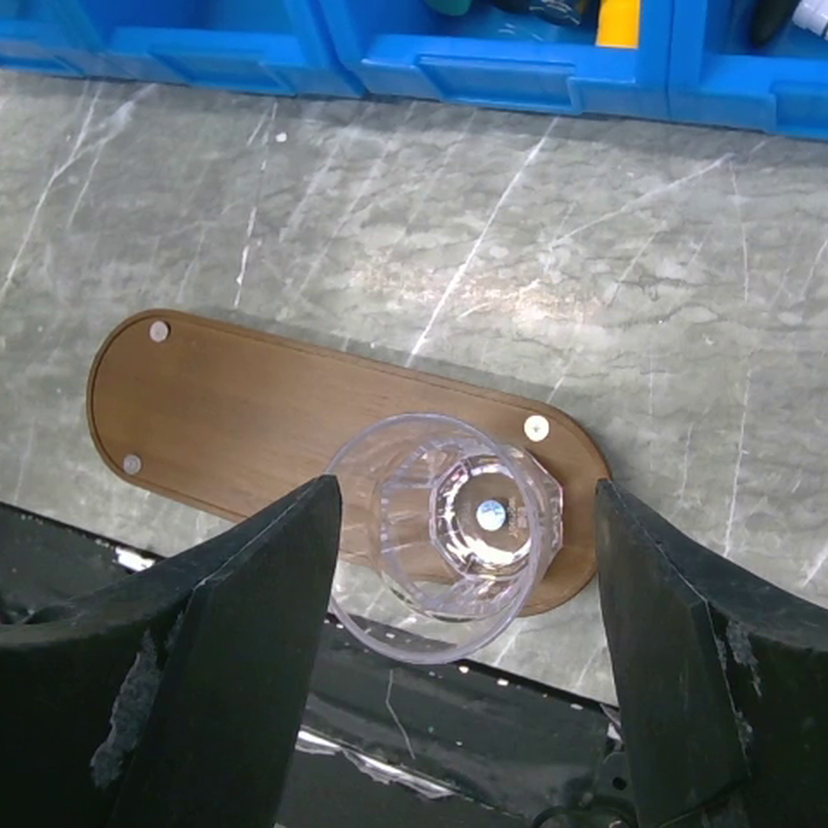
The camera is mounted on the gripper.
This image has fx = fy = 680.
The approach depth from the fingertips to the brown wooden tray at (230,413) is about 0.15m.
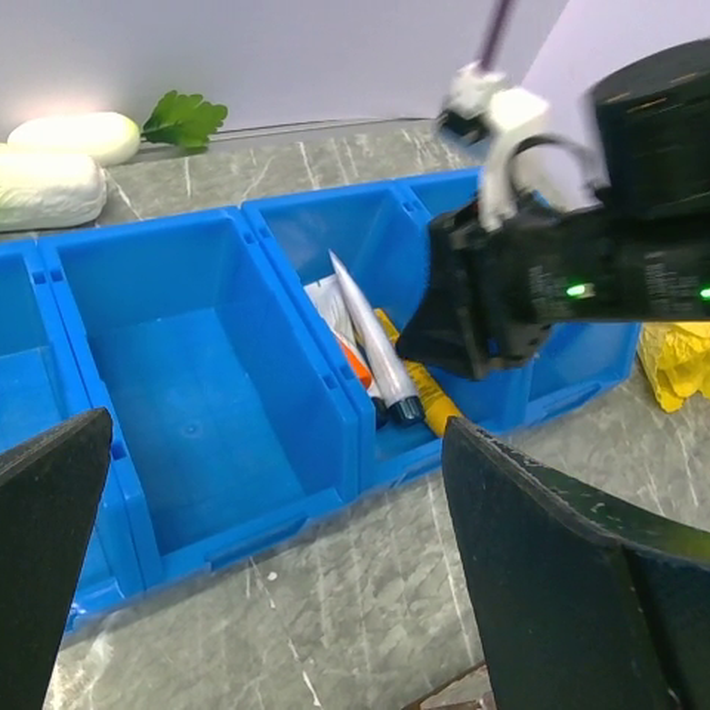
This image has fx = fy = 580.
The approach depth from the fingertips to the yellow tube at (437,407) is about 0.21m.
